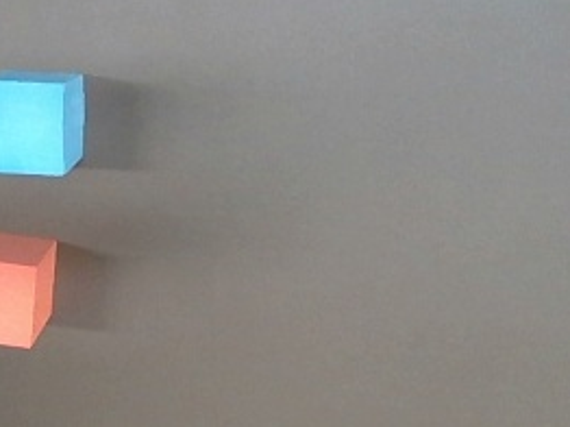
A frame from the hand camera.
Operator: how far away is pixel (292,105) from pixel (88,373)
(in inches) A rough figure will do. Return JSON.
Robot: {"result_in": 10}
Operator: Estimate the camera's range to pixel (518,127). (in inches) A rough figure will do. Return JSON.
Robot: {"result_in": 24}
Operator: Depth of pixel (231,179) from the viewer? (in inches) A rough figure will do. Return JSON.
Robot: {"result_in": 24}
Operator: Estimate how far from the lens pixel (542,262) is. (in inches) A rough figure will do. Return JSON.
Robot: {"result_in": 25}
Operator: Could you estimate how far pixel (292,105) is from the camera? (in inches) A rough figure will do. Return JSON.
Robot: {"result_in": 23}
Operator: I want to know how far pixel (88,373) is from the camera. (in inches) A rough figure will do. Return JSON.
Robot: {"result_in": 25}
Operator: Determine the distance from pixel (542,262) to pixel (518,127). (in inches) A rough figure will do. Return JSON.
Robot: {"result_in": 4}
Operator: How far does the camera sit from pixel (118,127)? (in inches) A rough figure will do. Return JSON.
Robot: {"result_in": 23}
